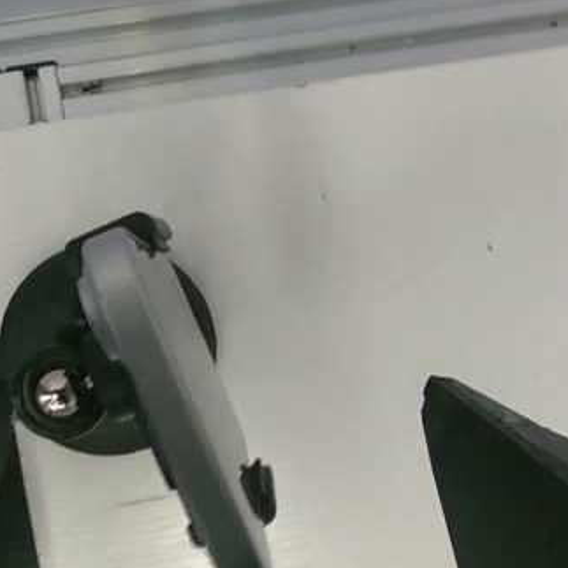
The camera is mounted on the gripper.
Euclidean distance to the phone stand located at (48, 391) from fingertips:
6.2 cm.
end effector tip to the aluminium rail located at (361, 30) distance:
31.6 cm.
